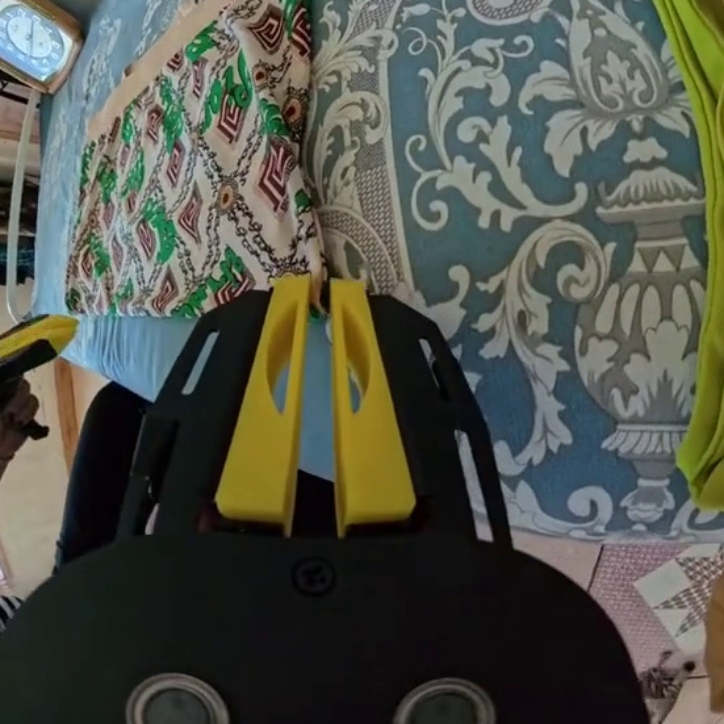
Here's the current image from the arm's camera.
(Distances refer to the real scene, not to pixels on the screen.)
Any idea how far point (41, 74) is from point (486, 181)?
Answer: A string stretched from point (41, 74) to point (486, 181) would measure 67 in.
What distance is point (208, 36) from the camera at?
Answer: Point (208, 36) has a depth from the camera of 11 in.
What depth does the camera see point (486, 181) at?
Answer: Point (486, 181) is at a depth of 7 in.
I need to know which of point (47, 99) and point (99, 432) is farther from the camera.
Answer: Of point (47, 99) and point (99, 432), the one with the larger depth is point (47, 99).
Tell me the distance from the viewpoint to point (78, 226).
Answer: Seen from the camera, point (78, 226) lies at a depth of 21 in.
Give the depth of point (41, 74) relative to the camera.
Answer: The camera sees point (41, 74) at a depth of 29 in.
Tell me how far into the scene point (170, 239) sits, measured from the camera.
Answer: Seen from the camera, point (170, 239) lies at a depth of 14 in.
